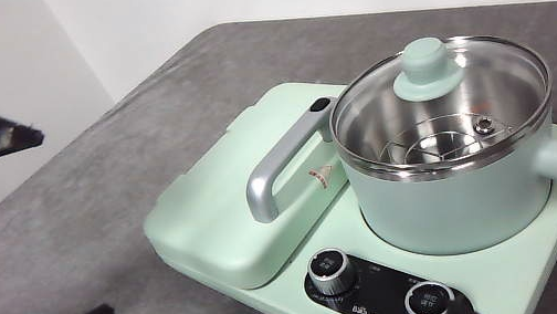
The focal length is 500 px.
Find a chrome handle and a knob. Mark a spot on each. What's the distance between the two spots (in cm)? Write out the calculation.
Chrome handle: at (313, 121), depth ≈ 44.6 cm
Knob: at (330, 270), depth ≈ 38.2 cm
Difference across the image ≈ 12.5 cm
Depth difference = 44.6 - 38.2 = 6.4 cm
Straight-line distance = sqrt(difference across the image^2 + depth difference^2) = sqrt(12.5^2 + 6.4^2) = 14.0 cm
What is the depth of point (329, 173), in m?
0.46
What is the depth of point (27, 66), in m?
1.42
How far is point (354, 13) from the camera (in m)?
0.87
